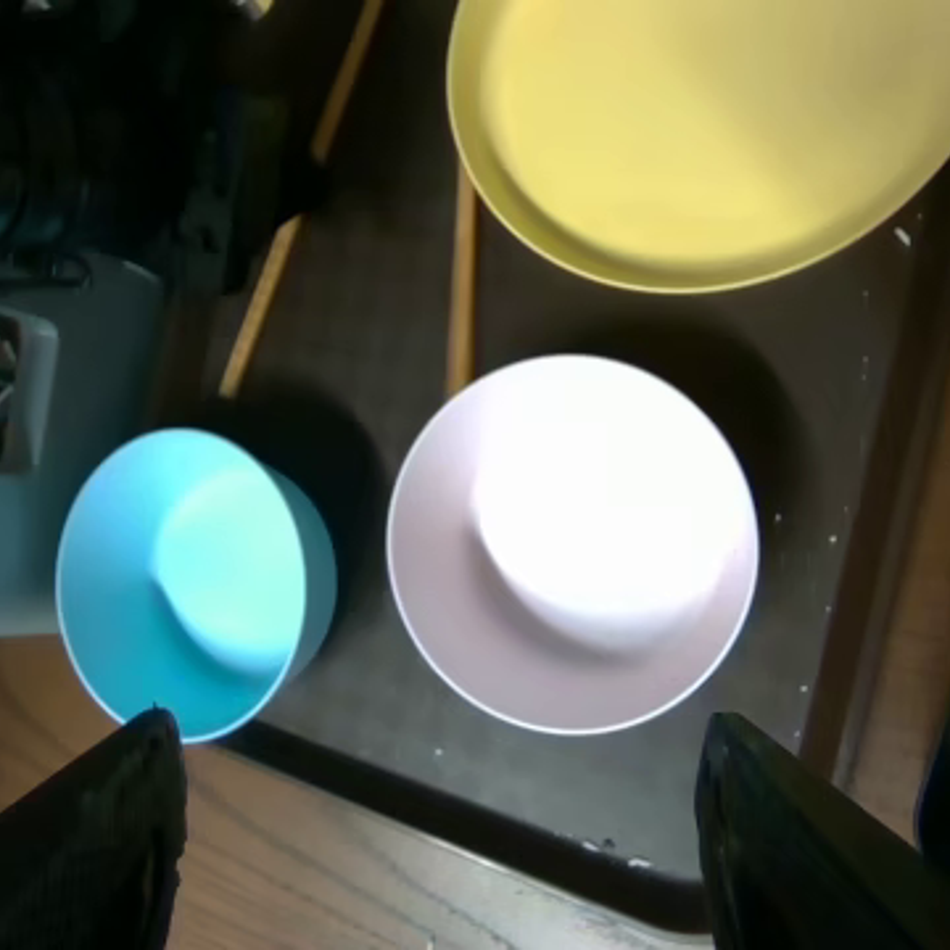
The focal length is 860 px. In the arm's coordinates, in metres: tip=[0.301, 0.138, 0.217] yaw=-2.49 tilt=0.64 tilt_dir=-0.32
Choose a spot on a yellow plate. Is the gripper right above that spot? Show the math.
Yellow plate: pixel (697, 135)
Spot straight below the gripper: (672, 629)
Gap right in the picture: about 0.010 m
Gap up in the picture: about 0.175 m
Picture right, in the arm's axes = (cos(yaw), sin(yaw)) = (cos(-2.49), sin(-2.49)) = (-0.795, -0.606)
Picture up, in the arm's axes = (-sin(yaw), cos(yaw)) = (0.606, -0.795)
Move = gap right * picture right + gap up * picture up = 0.010 * (-0.795, -0.606) + 0.175 * (0.606, -0.795) = (0.098, -0.145) m
New position = tip + move = (0.301, 0.138) + (0.098, -0.145) = (0.399, -0.007) m
Distance to move = sqrt(0.098^2 + (-0.145)^2) = 0.175 m
Lined up (within 0.02 m)? 0.175 >= 0.02, so no
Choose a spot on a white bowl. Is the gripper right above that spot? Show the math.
White bowl: pixel (571, 537)
Spot straight below the gripper: (672, 629)
Gap right in the picture: about -0.037 m
Gap up in the picture: about 0.031 m
Picture right, in the arm's axes = (cos(yaw), sin(yaw)) = (cos(-2.49), sin(-2.49)) = (-0.795, -0.606)
Picture up, in the arm's axes = (-sin(yaw), cos(yaw)) = (0.606, -0.795)
Move = gap right * picture right + gap up * picture up = -0.037 * (-0.795, -0.606) + 0.031 * (0.606, -0.795) = (0.048, -0.002) m
New position = tip + move = (0.301, 0.138) + (0.048, -0.002) = (0.349, 0.136) m
Distance to move = sqrt(0.048^2 + (-0.002)^2) = 0.048 m
Lined up (within 0.02 m)? 0.048 >= 0.02, so no
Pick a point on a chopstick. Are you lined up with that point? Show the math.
Chopstick: pixel (328, 122)
Spot straight below the gripper: (672, 629)
Gap right in the picture: about -0.142 m
Gap up in the picture: about 0.209 m
Picture right, in the arm's axes = (cos(yaw), sin(yaw)) = (cos(-2.49), sin(-2.49)) = (-0.795, -0.606)
Picture up, in the arm's axes = (-sin(yaw), cos(yaw)) = (0.606, -0.795)
Move = gap right * picture right + gap up * picture up = -0.142 * (-0.795, -0.606) + 0.209 * (0.606, -0.795) = (0.240, -0.080) m
New position = tip + move = (0.301, 0.138) + (0.240, -0.080) = (0.541, 0.058) m
Distance to move = sqrt(0.240^2 + (-0.080)^2) = 0.253 m
Lined up (within 0.02 m)? 0.253 >= 0.02, so no
